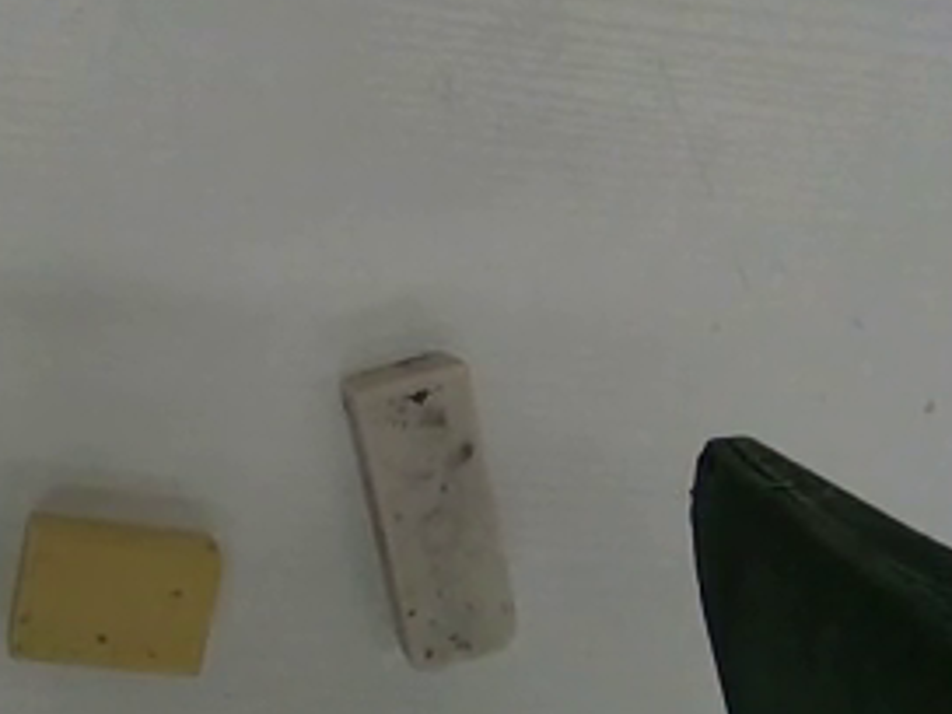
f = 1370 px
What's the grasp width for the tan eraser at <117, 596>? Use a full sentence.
To fit around the tan eraser at <117, 596>, the fingers should spread 0.9 inches.
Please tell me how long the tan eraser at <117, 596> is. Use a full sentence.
The true length of the tan eraser at <117, 596>, not its pixel size, is 1.3 inches.
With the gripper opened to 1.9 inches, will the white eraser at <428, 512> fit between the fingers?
Yes
